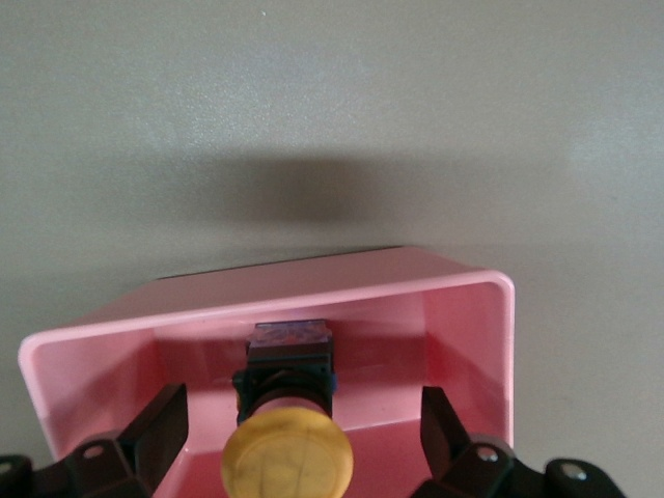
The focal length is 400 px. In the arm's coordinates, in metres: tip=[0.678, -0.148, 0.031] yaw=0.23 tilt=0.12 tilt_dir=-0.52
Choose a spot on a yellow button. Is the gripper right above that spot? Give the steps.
Yellow button: pixel (287, 454)
Where the gripper would land: (306, 362)
Gap right in the image ≈ -0.007 m
Gap up in the image ≈ 0.016 m (measured parallel to the ground, though from here the point appears below the landing spot)
Image right, in the arm's axes = (cos(yaw), sin(yaw)) = (cos(0.23), sin(0.23)) = (0.974, 0.228)
Image up, in the arm's axes = (-sin(yaw), cos(yaw)) = (-0.228, 0.974)
Move = gap right * image right + gap up * image up = -0.007 * (0.974, 0.228) + 0.016 * (-0.228, 0.974) = (-0.010, 0.014) m
Target = tip + move = (0.678, -0.148) + (-0.010, 0.014) = (0.668, -0.134) m
Length of the move = sqrt((-0.010)^2 + 0.014^2) = 0.017 m
Lined up (within 0.02 m)? 0.017 < 0.02, so yes
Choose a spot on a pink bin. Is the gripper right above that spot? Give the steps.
Pink bin: pixel (259, 300)
Where the gripper would land: (306, 362)
Gap right in the image ≈ -0.014 m
Gap up in the image ≈ 0.055 m
Image right, in the arm's axes = (cos(yaw), sin(yaw)) = (cos(0.23), sin(0.23)) = (0.974, 0.228)
Image up, in the arm's axes = (-sin(yaw), cos(yaw)) = (-0.228, 0.974)
Move = gap right * image right + gap up * image up = -0.014 * (0.974, 0.228) + 0.055 * (-0.228, 0.974) = (-0.026, 0.050) m
Target = tip + move = (0.678, -0.148) + (-0.026, 0.050) = (0.652, -0.098) m
Length of the move = sqrt((-0.026)^2 + 0.050^2) = 0.056 m
Lined up (within 0.02 m)? 0.056 >= 0.02, so no
